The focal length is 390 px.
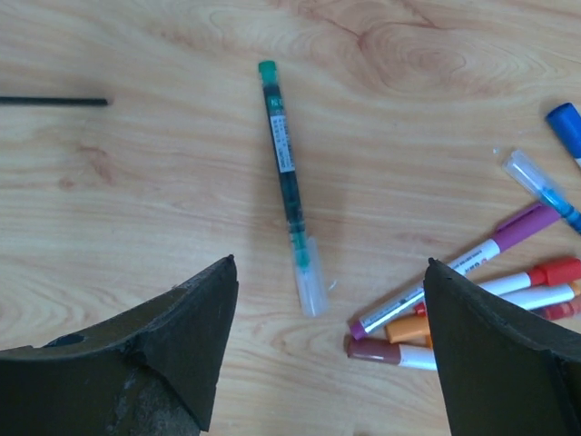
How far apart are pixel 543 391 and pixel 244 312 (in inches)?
7.29

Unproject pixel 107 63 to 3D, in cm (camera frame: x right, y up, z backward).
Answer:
(-9.5, 8.1, -21.7)

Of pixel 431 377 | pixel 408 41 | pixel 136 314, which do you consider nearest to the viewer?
pixel 136 314

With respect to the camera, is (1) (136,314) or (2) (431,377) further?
(2) (431,377)

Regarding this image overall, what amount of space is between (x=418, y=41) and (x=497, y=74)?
0.167 feet

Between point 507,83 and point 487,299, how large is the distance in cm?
17.3

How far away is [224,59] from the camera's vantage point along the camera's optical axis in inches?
8.53

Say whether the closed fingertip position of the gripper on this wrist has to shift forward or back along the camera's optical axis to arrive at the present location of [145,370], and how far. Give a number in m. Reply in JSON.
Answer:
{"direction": "back", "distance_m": 0.069}

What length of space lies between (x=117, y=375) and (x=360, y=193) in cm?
17.5

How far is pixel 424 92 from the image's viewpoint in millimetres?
219

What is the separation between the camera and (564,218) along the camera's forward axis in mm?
220

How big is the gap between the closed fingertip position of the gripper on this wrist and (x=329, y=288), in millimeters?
86

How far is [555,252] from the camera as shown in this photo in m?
0.228

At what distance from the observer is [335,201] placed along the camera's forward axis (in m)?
0.225

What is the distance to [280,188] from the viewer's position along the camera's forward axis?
0.735 feet

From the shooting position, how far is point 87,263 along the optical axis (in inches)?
9.00

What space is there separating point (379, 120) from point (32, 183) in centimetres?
19.1

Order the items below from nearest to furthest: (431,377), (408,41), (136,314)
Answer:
(136,314)
(408,41)
(431,377)

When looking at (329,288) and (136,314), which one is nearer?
(136,314)

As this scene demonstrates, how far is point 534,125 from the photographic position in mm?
220

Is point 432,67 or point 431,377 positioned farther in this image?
point 431,377

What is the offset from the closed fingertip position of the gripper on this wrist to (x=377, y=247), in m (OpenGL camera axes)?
(0.036, 0.001, -0.080)

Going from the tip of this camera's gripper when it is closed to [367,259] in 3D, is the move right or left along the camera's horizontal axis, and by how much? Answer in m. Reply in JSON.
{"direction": "right", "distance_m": 0.030}

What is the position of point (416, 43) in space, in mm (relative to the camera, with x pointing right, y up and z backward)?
(71, 99, -216)

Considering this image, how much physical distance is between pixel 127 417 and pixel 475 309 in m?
0.079

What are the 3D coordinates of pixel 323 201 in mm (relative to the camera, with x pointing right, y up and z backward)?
(20, 10, -225)

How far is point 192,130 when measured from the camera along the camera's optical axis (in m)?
0.221
